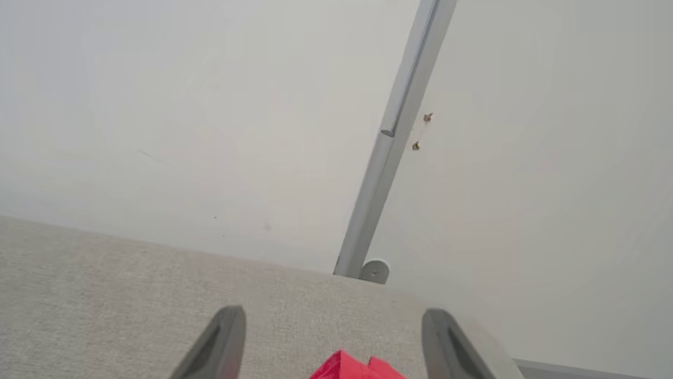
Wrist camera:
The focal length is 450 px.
For the log: distance between point [336, 100] and point [482, 189]?
[A] 25.6 cm
[B] 15.2 cm
[C] 43.1 cm
[D] 72.5 cm
[A] 25.6 cm
I need to know: is point [529, 112] over 80 cm from the camera?
[A] No
[B] Yes
[A] No
Which one is closer up, point [311, 100] or point [482, 189]?
[A] point [311, 100]
[B] point [482, 189]
[A] point [311, 100]
I want to know how far point [336, 100] is from the camera.
[A] 34.6 cm
[B] 50.7 cm
[B] 50.7 cm
How far is point [584, 243] to point [281, 230]?
[A] 47.0 cm
[B] 23.6 cm
[C] 186.4 cm
[D] 93.6 cm
[A] 47.0 cm
When you look at this picture and think about how far things are from the camera, which would you say is nearer, point [34, 341] or point [281, 230]?
[A] point [281, 230]
[B] point [34, 341]
[B] point [34, 341]
